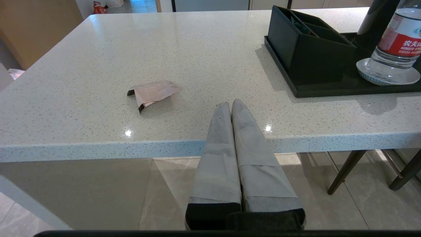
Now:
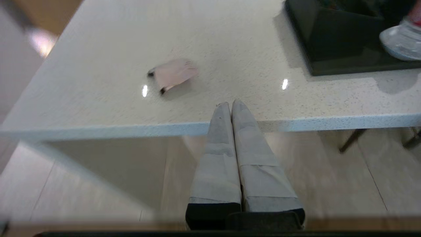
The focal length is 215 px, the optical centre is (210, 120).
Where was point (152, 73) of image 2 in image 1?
[132, 91]
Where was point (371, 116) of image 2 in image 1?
[361, 135]
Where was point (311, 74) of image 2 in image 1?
[296, 96]
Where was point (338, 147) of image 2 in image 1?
[326, 189]
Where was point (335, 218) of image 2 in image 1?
out of view
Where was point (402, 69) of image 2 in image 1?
[381, 94]
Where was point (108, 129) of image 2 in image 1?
[75, 147]
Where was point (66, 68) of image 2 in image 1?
[39, 86]
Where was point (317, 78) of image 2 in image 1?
[302, 100]
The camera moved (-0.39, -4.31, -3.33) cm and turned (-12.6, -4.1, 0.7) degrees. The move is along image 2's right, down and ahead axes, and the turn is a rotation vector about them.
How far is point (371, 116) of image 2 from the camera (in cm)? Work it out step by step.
In image 1: (361, 135)
Lens distortion: small
With the camera's turn undone = (361, 135) rotated by (12.6, 4.1, -0.7) degrees = (387, 85)
Parallax in y = 85 - 116 = -31 px
Pixels from centre = 85 - 120 = -35 px
Depth = (focal length * move down - pixels from centre * move ahead) / parallax = (215 * (-4.31) - (-35) * (-3.33)) / (-31) = (-926.65 - 116.55) / (-31) = -1043.2 / (-31) = 33.7 cm
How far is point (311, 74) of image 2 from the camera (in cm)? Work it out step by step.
In image 1: (296, 96)
Lens distortion: small
With the camera's turn undone = (296, 96) rotated by (12.6, 4.1, -0.7) degrees = (319, 43)
Parallax in y = 43 - 74 = -31 px
Pixels from centre = 43 - 120 = -77 px
Depth = (focal length * move down - pixels from centre * move ahead) / parallax = (215 * (-4.31) - (-77) * (-3.33)) / (-31) = (-926.65 - 256.41) / (-31) = -1183.06 / (-31) = 38.2 cm
